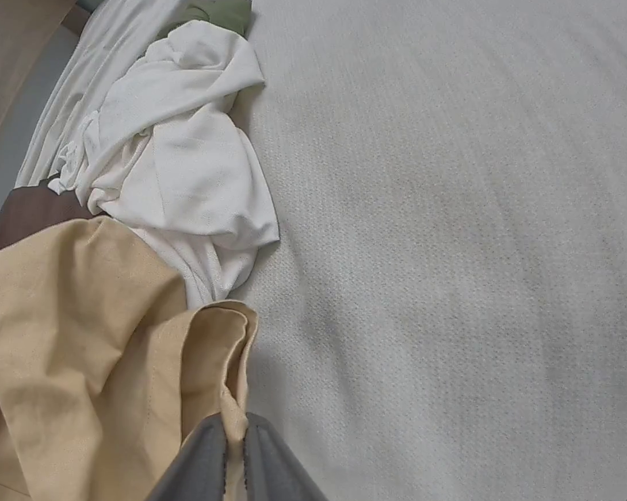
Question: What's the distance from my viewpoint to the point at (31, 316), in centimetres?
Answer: Somewhere near 8.3 centimetres.

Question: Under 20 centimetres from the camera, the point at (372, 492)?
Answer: Yes.

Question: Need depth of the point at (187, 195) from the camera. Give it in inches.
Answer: Depth: 5.7 inches.

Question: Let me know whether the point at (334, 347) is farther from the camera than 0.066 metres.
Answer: Yes.

